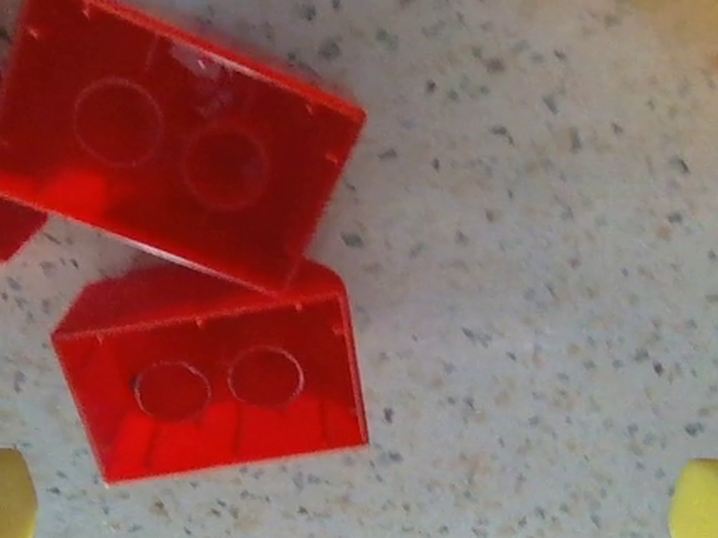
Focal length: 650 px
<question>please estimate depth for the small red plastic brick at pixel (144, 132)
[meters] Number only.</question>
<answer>0.091</answer>
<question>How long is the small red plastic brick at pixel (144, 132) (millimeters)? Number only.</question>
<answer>47</answer>
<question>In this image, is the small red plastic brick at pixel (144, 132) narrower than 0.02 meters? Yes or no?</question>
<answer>No.</answer>
